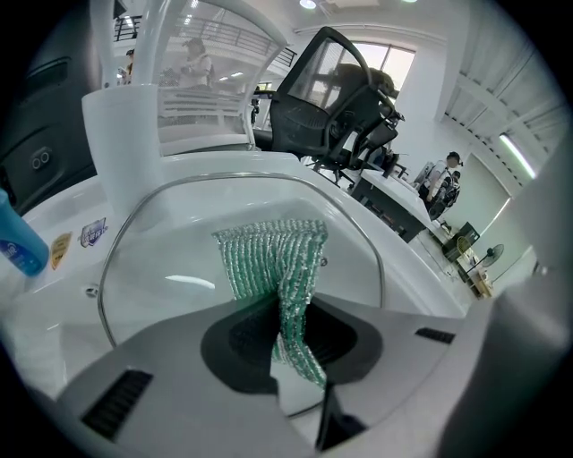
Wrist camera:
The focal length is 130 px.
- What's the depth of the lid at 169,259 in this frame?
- 4.4 inches
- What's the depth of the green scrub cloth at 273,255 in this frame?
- 3.8 inches
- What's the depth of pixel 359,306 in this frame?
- 2.8 inches
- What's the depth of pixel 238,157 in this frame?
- 7.5 inches
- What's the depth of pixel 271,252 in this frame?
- 3.8 inches
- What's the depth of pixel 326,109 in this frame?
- 24.4 inches
